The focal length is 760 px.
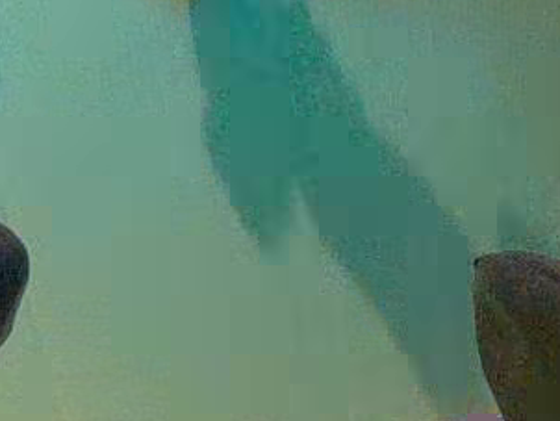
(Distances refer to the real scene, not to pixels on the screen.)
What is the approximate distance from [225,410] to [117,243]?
0.291 ft

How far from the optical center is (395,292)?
1.068 feet

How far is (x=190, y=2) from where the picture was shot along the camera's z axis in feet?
0.868

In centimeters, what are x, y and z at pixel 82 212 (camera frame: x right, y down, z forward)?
(-7.3, 0.1, 27.5)

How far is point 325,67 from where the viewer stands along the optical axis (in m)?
0.287

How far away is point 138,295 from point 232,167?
62 millimetres

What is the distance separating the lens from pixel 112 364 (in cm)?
29.6

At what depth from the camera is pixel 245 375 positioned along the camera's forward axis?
12.45 inches

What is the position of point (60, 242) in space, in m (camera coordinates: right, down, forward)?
(-0.082, 0.012, 0.275)

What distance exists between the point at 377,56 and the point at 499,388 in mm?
209

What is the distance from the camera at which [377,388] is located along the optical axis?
1.111 feet

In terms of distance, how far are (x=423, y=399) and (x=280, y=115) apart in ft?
0.486

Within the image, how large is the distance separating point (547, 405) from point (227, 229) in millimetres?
212

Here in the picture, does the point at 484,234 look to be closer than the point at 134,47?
No

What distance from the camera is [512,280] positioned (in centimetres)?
9.7

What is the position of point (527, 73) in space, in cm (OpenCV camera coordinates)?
(9.6, -5.4, 31.1)

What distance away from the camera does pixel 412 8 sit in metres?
0.290

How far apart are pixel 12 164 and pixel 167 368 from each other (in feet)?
0.341

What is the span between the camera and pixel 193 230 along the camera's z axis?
0.290 meters
